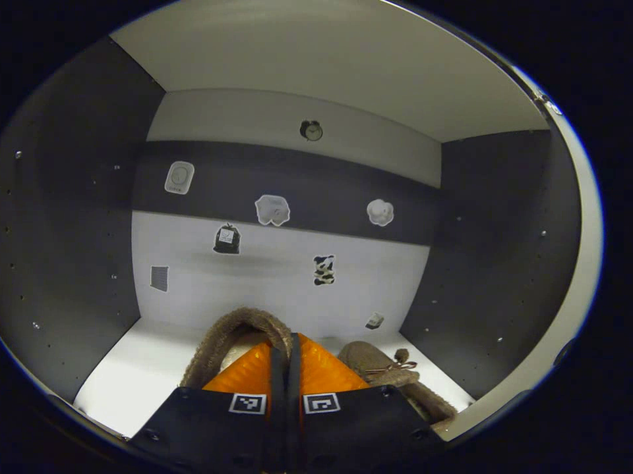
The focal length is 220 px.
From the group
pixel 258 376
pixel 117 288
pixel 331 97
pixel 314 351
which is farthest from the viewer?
pixel 331 97

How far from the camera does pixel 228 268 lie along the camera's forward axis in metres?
0.283

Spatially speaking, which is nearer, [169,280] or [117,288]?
[117,288]

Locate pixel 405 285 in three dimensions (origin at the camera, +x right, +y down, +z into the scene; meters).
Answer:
(0.177, 0.105, 0.376)

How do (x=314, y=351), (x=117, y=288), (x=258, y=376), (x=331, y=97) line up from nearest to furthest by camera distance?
(x=258, y=376) → (x=314, y=351) → (x=117, y=288) → (x=331, y=97)

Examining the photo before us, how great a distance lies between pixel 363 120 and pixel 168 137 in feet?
0.977

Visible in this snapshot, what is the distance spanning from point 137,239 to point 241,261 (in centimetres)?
17.3

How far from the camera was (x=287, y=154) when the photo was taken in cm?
26.8

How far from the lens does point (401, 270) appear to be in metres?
0.363

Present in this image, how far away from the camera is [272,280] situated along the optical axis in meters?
0.305

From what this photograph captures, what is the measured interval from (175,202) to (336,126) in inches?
10.51

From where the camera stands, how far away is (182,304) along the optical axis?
27.6 cm

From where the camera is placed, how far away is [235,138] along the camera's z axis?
0.244 metres

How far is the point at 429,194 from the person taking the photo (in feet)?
1.121

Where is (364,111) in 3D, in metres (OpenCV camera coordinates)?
(0.088, -0.230, 0.280)

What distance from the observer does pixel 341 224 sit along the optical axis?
0.311 m

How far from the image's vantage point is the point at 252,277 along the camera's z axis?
29.6 cm

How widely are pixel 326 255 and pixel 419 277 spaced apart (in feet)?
0.688

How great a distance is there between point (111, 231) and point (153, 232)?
2.75 inches

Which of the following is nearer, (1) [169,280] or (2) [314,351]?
(2) [314,351]

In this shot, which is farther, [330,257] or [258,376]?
[330,257]

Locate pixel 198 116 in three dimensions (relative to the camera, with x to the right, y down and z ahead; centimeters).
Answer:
(-15.9, -20.1, 21.9)

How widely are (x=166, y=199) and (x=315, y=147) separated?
9.00 inches
